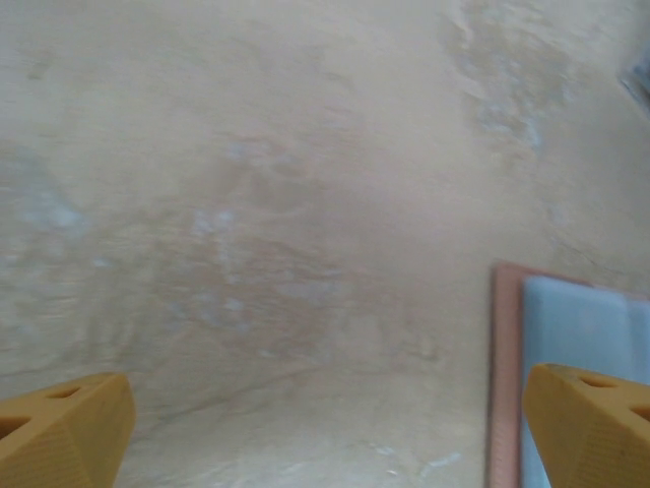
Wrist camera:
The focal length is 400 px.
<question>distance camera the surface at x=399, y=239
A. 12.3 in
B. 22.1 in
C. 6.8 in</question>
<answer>C</answer>
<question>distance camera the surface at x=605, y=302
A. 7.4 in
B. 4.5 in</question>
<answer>A</answer>
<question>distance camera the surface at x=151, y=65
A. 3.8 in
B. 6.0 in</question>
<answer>B</answer>
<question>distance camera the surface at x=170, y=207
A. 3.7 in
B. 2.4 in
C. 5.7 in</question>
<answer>C</answer>
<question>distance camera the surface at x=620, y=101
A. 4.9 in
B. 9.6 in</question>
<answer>B</answer>
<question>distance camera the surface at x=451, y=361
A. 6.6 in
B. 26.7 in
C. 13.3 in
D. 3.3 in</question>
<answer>A</answer>
